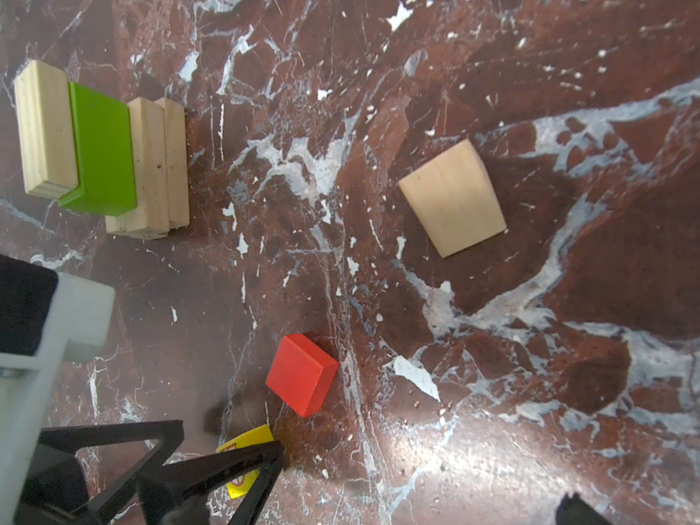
Scanning the image like a line of Arabic text, which would you come to first, the tan block @ [449, 190] or the red cube @ [304, 368]?
the tan block
A person stands across from the camera looking straight at it. To that person, is the red cube @ [304, 368] on the right or left side of the tan block @ [449, 190]?
right
